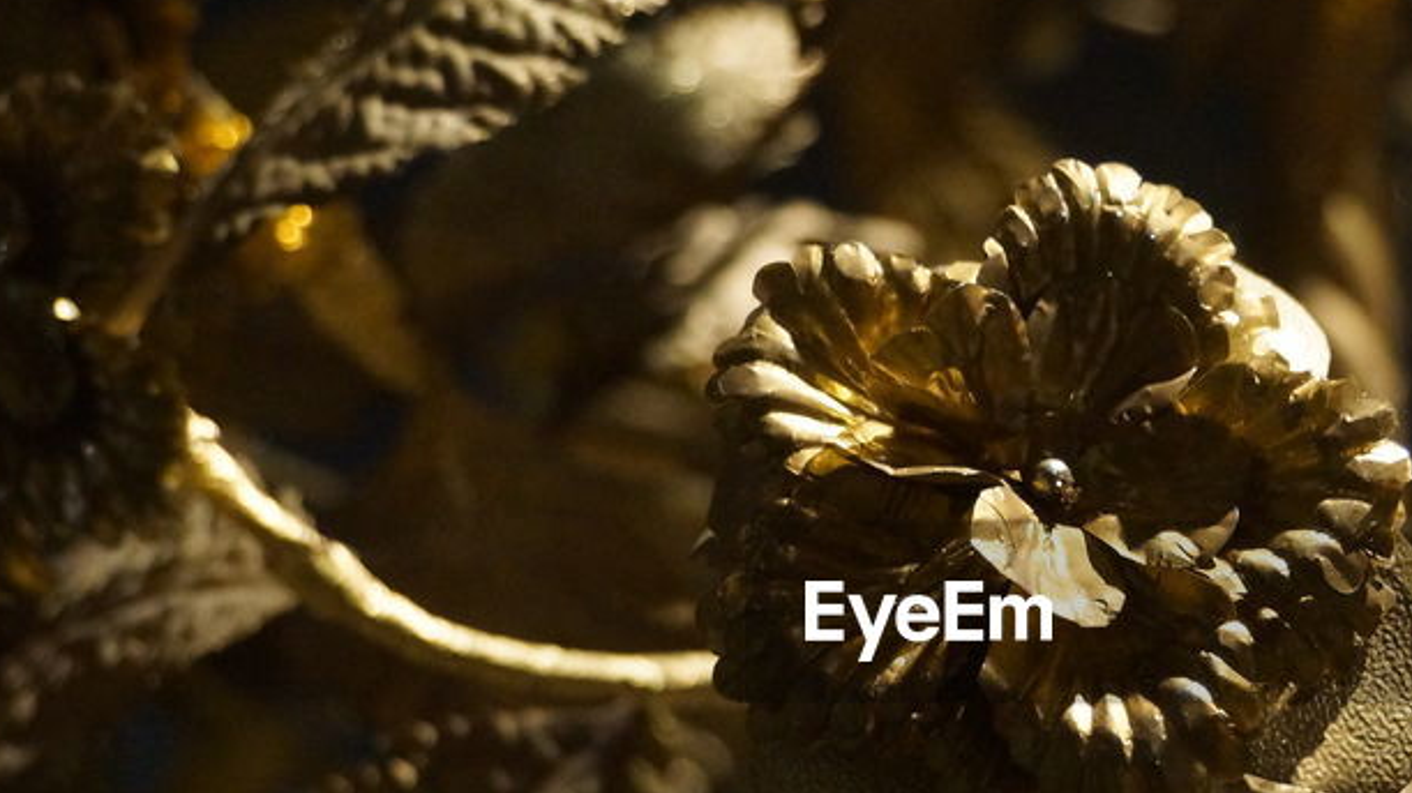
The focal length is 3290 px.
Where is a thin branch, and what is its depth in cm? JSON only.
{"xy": [404, 614], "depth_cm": 36.1}
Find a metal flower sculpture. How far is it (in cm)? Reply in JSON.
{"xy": [1057, 499], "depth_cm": 31.7}
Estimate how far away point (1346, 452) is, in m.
0.317
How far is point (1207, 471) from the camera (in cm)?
31.9
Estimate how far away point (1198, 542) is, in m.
0.316
